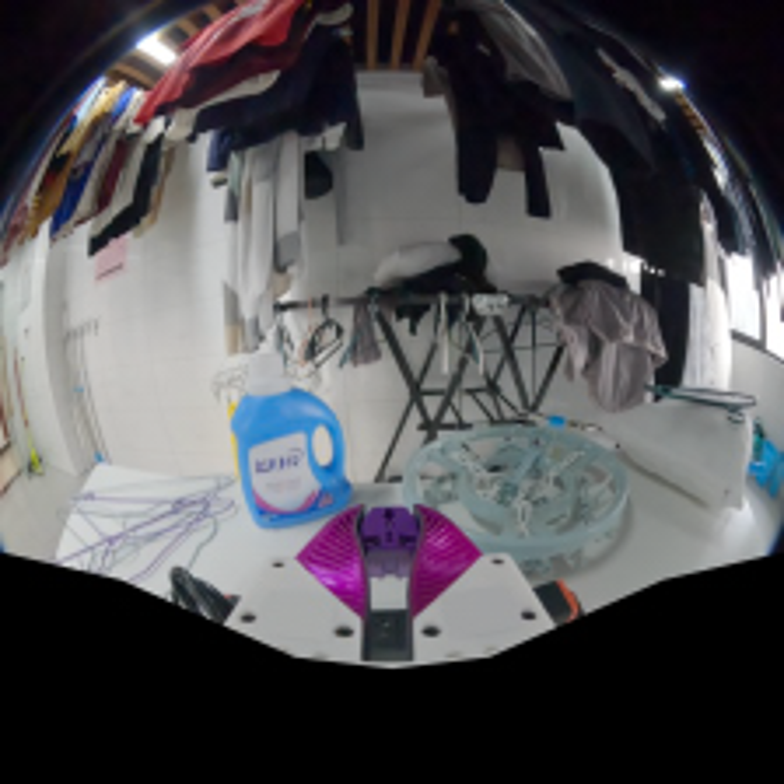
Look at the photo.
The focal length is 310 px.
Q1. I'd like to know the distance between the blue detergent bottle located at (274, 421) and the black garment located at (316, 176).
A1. 1121 mm

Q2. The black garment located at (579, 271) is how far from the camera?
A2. 1084 mm

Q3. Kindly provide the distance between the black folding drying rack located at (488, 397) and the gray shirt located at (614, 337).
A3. 773 mm

